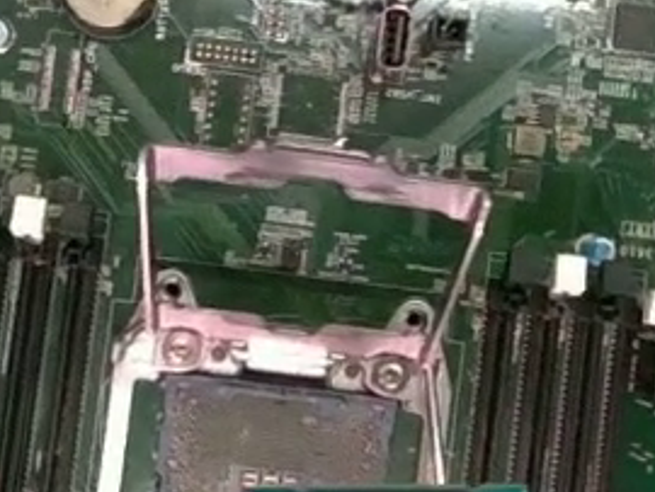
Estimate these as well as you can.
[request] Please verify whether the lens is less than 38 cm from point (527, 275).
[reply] yes
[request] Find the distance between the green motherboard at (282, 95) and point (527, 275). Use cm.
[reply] approximately 6.9 cm
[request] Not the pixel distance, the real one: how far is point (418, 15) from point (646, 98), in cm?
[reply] approximately 5.7 cm
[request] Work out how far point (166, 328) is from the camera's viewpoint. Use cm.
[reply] approximately 21.2 cm
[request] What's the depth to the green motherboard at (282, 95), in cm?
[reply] approximately 22.1 cm
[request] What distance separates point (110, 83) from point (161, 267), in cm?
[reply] approximately 4.4 cm
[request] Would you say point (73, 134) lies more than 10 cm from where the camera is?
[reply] yes
